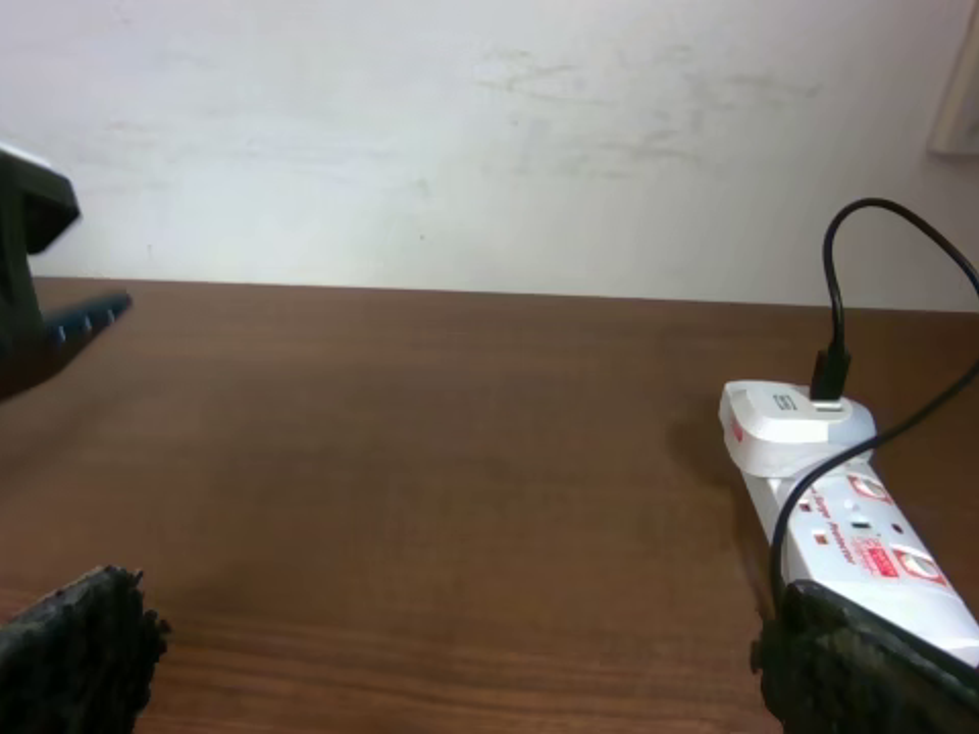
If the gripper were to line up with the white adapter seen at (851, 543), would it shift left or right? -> Right.
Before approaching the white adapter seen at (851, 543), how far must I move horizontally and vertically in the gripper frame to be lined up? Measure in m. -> 0.179 metres to the right, 0.131 metres down.
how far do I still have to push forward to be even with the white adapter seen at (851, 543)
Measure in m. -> 0.173 metres.
